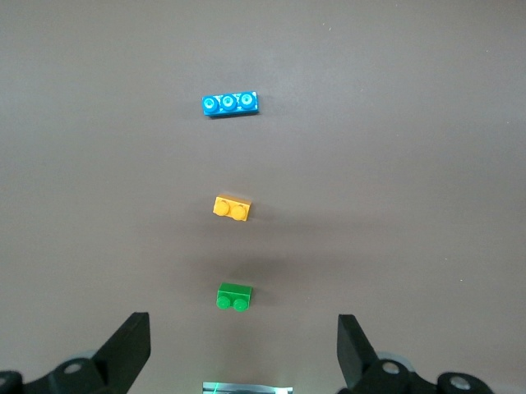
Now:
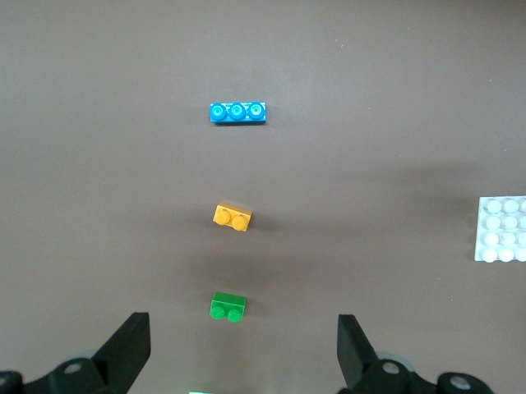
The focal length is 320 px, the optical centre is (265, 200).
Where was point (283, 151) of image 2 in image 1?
[278, 139]
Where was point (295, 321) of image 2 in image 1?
[301, 308]
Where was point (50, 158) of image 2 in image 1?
[56, 160]
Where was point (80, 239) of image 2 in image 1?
[88, 237]
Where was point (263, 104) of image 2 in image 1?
[253, 94]
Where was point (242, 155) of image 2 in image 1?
[238, 146]
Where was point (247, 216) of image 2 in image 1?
[247, 206]
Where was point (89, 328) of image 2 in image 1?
[104, 322]
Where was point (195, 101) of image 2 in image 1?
[188, 96]
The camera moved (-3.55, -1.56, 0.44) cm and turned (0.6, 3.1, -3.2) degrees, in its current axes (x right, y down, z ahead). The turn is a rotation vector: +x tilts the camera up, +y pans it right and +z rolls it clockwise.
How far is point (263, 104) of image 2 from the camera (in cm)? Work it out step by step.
Same point in image 1: (253, 94)
Lens distortion: small
Corrected for the turn = (253, 94) rotated by (-0.6, -3.1, 3.2) degrees = (242, 96)
Parallax in x = 242 - 263 = -21 px
Pixels from centre = 242 - 265 = -23 px
Depth = (focal length * move right - pixels from centre * move ahead) / parallax = (320 * (-3.55) - (-23) * 0.44) / (-21) = (-1136 - (-10.12)) / (-21) = -1125.88 / (-21) = 53.6 cm
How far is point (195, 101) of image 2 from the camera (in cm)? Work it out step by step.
Same point in image 1: (188, 96)
Lens distortion: small
Corrected for the turn = (188, 96) rotated by (-0.6, -3.1, 3.2) degrees = (176, 94)
Parallax in x = 176 - 195 = -19 px
Pixels from centre = 176 - 265 = -89 px
Depth = (focal length * move right - pixels from centre * move ahead) / parallax = (320 * (-3.55) - (-89) * 0.44) / (-19) = (-1136 - (-39.16)) / (-19) = -1096.84 / (-19) = 57.7 cm
